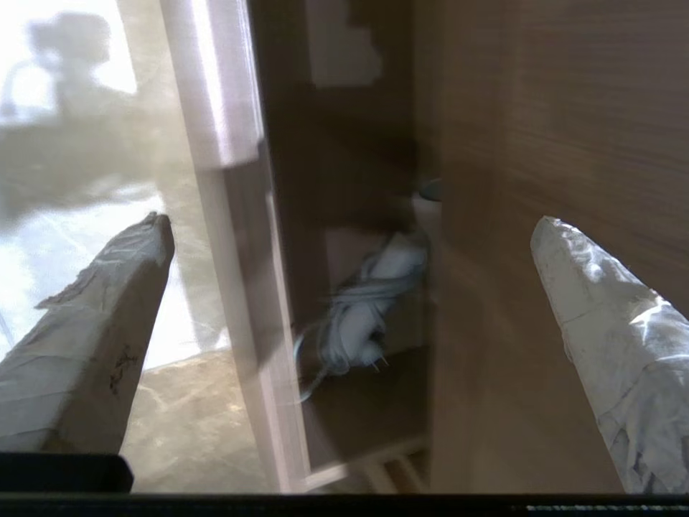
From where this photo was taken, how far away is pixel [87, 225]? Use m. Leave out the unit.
0.610

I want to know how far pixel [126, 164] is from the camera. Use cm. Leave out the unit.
60.2

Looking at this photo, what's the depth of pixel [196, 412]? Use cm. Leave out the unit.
67.3

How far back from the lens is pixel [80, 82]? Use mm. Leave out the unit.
546

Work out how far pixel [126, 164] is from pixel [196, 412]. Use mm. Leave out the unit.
368

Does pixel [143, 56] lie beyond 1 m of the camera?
nope

